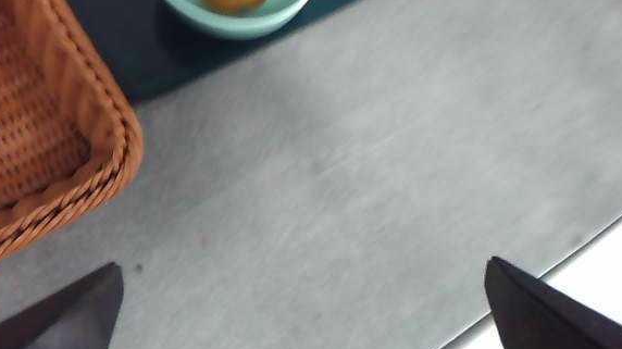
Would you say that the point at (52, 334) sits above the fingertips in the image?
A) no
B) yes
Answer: A
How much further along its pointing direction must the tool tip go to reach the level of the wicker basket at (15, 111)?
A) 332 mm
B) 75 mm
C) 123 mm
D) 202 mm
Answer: D
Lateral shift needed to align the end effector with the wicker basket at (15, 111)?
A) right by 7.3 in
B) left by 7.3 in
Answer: B
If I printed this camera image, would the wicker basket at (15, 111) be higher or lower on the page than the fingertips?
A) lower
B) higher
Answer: B
